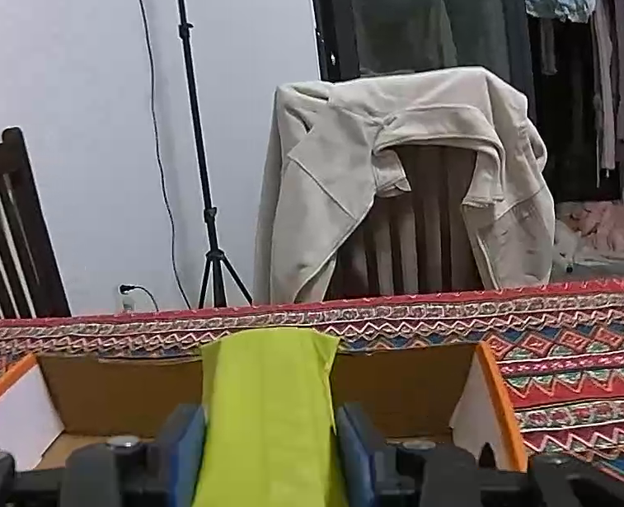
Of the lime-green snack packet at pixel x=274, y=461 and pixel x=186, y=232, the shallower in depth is the lime-green snack packet at pixel x=274, y=461.
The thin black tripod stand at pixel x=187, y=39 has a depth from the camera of 169 centimetres.
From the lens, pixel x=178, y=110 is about 176 centimetres away.
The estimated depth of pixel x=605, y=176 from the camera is 310 centimetres.
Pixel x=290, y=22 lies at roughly 179 centimetres from the camera.
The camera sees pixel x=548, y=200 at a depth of 113 centimetres.
